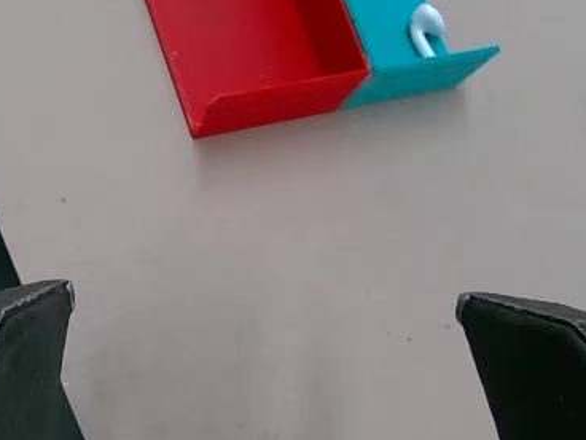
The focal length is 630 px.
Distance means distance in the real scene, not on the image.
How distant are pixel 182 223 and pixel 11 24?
10.5 centimetres

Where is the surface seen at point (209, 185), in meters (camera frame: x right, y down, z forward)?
(-0.034, -0.014, 0.257)

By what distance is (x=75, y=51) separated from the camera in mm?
254

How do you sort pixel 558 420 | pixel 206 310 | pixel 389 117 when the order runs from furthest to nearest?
pixel 389 117, pixel 206 310, pixel 558 420

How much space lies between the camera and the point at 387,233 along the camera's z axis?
28.0 centimetres

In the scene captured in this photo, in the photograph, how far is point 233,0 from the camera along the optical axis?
0.289 m

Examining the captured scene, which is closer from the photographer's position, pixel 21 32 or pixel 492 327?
pixel 492 327

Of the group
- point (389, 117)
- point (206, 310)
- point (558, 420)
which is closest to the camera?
point (558, 420)

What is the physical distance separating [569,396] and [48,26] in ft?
0.793

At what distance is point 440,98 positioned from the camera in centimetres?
31.7

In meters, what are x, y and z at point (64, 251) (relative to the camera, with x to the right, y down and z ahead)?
(-0.084, 0.011, 0.226)

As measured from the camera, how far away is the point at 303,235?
0.870ft

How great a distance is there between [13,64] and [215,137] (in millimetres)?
85

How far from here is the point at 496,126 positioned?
32.5 centimetres

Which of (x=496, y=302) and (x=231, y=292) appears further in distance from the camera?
(x=231, y=292)

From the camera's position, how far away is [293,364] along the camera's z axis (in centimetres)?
24.5

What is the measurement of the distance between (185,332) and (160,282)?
2.1cm

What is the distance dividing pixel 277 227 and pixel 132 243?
0.198ft

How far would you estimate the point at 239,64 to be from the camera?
278 mm

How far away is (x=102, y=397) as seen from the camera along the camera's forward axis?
0.215m

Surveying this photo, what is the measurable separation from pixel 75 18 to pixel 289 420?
0.184 metres

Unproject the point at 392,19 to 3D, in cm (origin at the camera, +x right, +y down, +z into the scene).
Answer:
(4.7, -9.6, 32.0)

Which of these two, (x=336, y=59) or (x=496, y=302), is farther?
(x=336, y=59)
